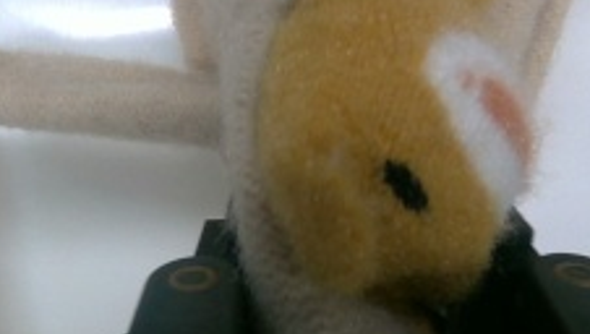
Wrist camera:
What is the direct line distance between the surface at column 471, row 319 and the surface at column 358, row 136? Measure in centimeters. around 3.0 centimeters
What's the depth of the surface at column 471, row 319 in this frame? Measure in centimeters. around 7.6 centimeters
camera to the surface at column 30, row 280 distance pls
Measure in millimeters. around 137 millimeters
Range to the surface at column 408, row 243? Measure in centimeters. around 7.4 centimeters
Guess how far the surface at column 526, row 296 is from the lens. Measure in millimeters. around 73 millimeters
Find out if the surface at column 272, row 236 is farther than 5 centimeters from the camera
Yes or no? yes
